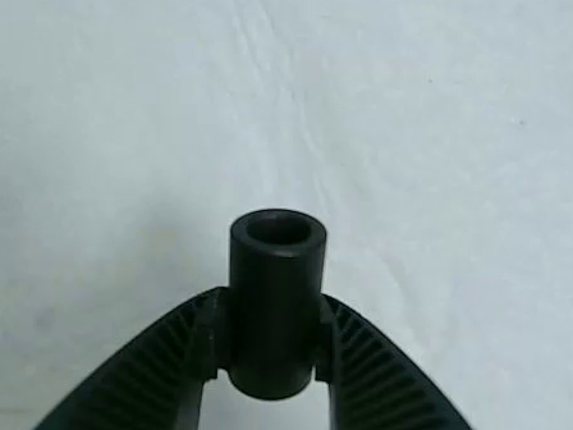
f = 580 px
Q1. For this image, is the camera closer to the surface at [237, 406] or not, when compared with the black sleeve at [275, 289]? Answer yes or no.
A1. No

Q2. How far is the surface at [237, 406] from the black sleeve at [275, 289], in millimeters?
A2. ~73 mm

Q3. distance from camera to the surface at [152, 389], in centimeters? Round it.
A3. I'd estimate 10 cm.

